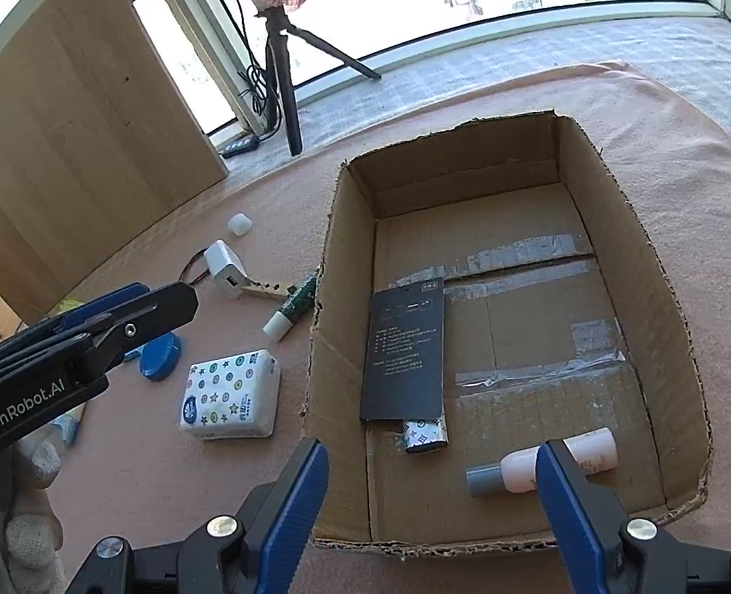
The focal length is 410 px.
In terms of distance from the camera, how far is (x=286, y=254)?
0.37 metres

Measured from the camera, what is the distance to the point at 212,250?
364mm

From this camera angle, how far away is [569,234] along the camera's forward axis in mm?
252

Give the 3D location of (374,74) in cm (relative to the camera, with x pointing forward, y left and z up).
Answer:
(54.4, -0.2, 32.8)

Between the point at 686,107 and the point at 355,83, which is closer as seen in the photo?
the point at 686,107

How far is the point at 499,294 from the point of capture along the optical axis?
0.817 feet

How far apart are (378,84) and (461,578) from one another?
587 mm

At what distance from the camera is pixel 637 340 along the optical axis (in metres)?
0.18

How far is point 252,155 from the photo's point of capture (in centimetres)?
55.0

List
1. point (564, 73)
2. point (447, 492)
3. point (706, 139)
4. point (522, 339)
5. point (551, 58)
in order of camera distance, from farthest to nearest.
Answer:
1. point (551, 58)
2. point (564, 73)
3. point (706, 139)
4. point (522, 339)
5. point (447, 492)

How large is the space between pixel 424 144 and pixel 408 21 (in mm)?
418

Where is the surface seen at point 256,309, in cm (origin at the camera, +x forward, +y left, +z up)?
(34.1, 9.2, -0.9)

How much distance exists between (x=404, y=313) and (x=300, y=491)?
0.17 m

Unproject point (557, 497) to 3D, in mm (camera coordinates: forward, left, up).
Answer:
(82, -45, -47)

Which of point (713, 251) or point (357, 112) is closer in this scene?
point (713, 251)

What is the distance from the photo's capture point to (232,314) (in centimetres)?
35.2

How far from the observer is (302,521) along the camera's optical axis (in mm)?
88

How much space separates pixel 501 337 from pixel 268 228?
26.6 cm

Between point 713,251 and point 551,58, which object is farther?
point 551,58

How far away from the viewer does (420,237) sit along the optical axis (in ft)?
1.00

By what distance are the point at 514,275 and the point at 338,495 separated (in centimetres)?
17.0

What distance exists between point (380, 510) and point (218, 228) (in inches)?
14.46

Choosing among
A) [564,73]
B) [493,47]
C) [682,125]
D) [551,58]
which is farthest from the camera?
[493,47]
